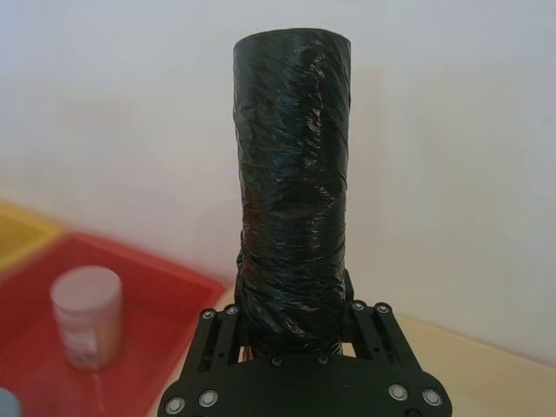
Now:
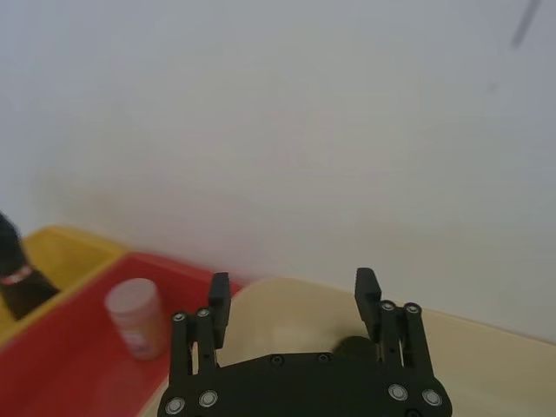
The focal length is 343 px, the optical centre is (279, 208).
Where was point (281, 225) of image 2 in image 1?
hidden
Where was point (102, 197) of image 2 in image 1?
[40, 157]
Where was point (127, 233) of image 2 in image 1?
[66, 207]
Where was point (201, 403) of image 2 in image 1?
on the gripper
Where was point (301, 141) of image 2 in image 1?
hidden
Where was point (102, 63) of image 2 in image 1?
out of view
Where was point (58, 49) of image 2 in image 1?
out of view
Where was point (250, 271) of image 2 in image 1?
[228, 269]
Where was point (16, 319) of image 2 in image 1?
out of view
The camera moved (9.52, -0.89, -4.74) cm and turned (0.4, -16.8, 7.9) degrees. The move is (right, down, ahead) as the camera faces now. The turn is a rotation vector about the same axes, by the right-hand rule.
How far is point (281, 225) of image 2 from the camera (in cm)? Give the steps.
In image 1: hidden, so can't triangulate
Estimated depth ≈ 34.7 cm
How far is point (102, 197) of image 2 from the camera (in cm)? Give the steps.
In image 1: (40, 157)
Lens distortion: small
Corrected for the turn = (40, 157) rotated by (-0.4, 16.8, -7.9) degrees = (163, 189)
Parallax in x = 163 - 102 = 61 px
Pixels from centre = 163 - 279 = -116 px
Depth = (focal length * move right - pixels from centre * move ahead) / parallax = (343 * 9.52 - (-116) * (-4.74)) / 61 = (3265.36 - 549.84) / 61 = 2715.52 / 61 = 44.5 cm
